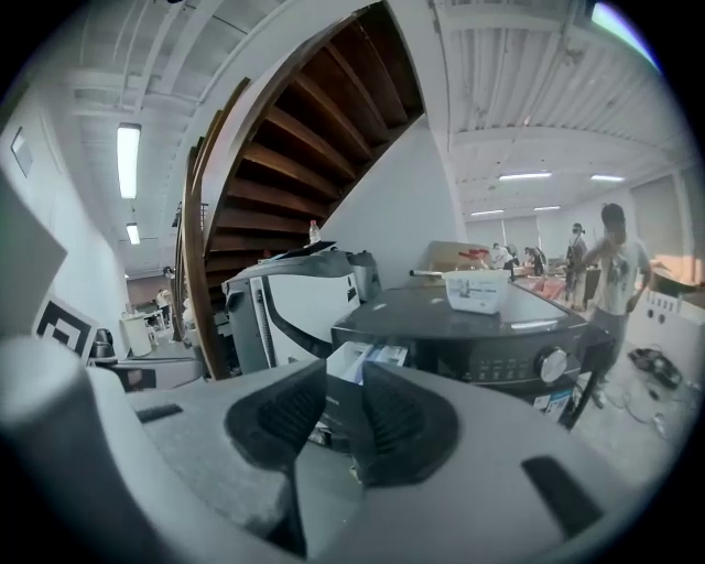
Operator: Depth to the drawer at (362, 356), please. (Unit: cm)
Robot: 35.1 cm
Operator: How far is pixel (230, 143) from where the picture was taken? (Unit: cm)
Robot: 77.0 cm
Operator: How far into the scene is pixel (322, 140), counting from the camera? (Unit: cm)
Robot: 108.1 cm
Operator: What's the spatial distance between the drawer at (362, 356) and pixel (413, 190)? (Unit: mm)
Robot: 1688 mm
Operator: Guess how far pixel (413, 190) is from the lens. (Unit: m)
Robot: 1.471 m
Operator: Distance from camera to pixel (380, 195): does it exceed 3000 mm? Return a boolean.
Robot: false
